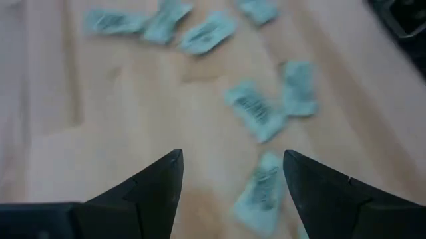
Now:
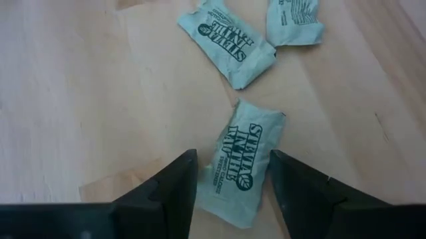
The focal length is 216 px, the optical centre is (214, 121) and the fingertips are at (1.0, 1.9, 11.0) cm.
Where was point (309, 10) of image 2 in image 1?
[305, 94]
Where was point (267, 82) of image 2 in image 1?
[279, 139]
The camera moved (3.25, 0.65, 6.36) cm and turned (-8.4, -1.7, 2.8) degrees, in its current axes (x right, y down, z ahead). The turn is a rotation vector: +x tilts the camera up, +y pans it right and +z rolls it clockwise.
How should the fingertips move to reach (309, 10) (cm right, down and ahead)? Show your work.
Same point in image 1: (305, 94)
Lens distortion: small
Corrected for the turn = (305, 94) rotated by (8.4, 1.7, -2.8) degrees = (313, 56)
Disparity in y = 56 - 10 = 46 px
Pixels from centre = 56 - 121 = -65 px
Depth = (focal length · move down - pixels from centre · move ahead) / disparity = (216 · 0.65 - (-65) · 6.36) / 46 = (140.4 - (-413.4)) / 46 = 553.8 / 46 = 12.0 cm
Right of the camera = (x - centre x) · depth / focal length = (309 - 214) · 12.0 / 216 = 5.3 cm
Down from the camera = (y - centre y) · depth / focal length = (10 - 121) · 12.0 / 216 = -6.2 cm
From the fingertips = (right, down, depth) - fingertips = (5.3, -6.2, 12.0) - (1.0, 1.9, 11.0) = (4.3, -8.1, 1.0) cm
If I closed now, would that point be between the fingertips? no
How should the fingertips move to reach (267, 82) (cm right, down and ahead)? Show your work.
Same point in image 1: (279, 139)
Lens distortion: small
Corrected for the turn = (279, 139) rotated by (8.4, 1.7, -2.8) degrees = (286, 104)
Disparity in y = 104 - 82 = 22 px
Pixels from centre = 104 - 121 = -17 px
Depth = (focal length · move down - pixels from centre · move ahead) / disparity = (216 · 0.65 - (-17) · 6.36) / 22 = (140.4 - (-108.12)) / 22 = 248.52 / 22 = 11.3 cm
Right of the camera = (x - centre x) · depth / focal length = (267 - 214) · 11.3 / 216 = 2.8 cm
Down from the camera = (y - centre y) · depth / focal length = (82 - 121) · 11.3 / 216 = -2.0 cm
From the fingertips = (right, down, depth) - fingertips = (2.8, -2.0, 11.3) - (1.0, 1.9, 11.0) = (1.8, -3.9, 0.3) cm
If I closed now, would that point be between the fingertips? no
